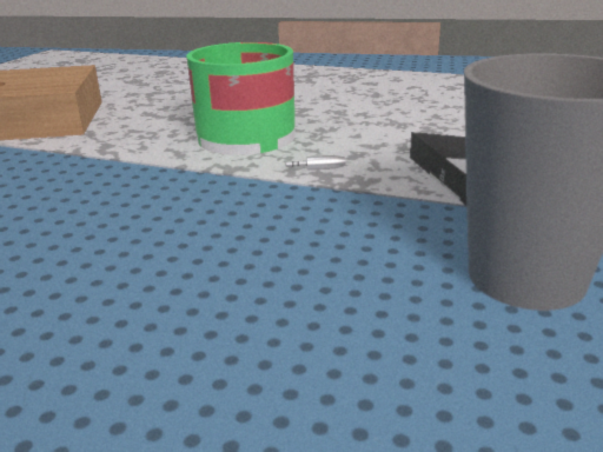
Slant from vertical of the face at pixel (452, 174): 0 degrees
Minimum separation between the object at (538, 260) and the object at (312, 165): 12 cm
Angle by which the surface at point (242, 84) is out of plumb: 0 degrees
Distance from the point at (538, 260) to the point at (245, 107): 23 cm
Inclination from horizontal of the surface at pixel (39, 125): 90 degrees
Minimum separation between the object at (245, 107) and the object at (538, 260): 17 cm
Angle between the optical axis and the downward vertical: 62 degrees
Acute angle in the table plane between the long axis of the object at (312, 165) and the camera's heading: 87 degrees
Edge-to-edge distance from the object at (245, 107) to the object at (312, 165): 4 cm
